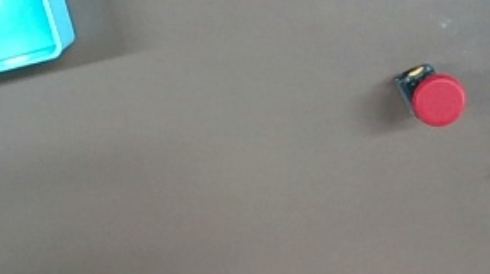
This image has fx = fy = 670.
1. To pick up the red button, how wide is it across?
Around 39 millimetres, I'd say.
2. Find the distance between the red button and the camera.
Somewhere near 486 millimetres.
